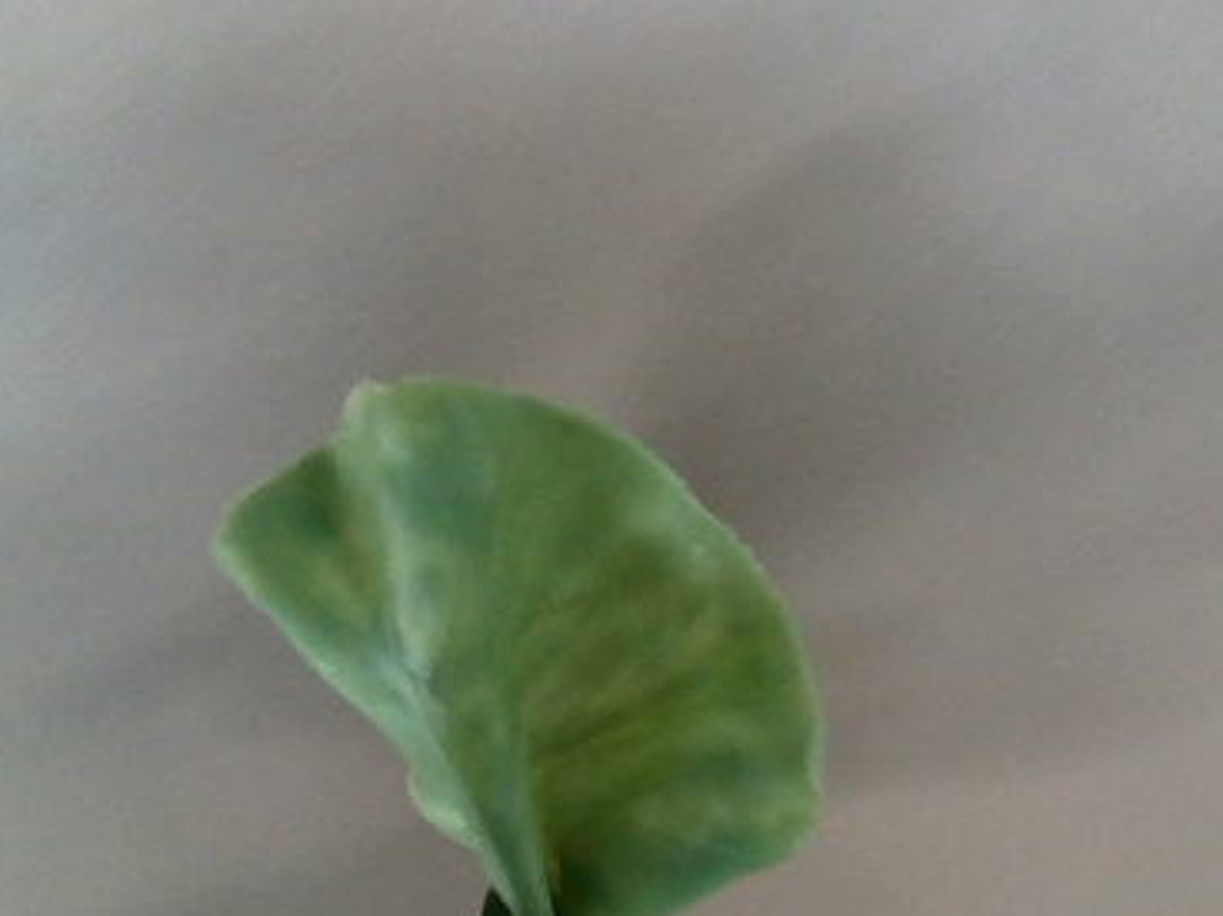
From end to end, how long is the leaf?
=> It's 0.070 meters long.
The leaf less wide than 0.07 meters? Reply YES or NO.
=> YES
Find the depth of the leaf.
=> That's 0.140 meters.
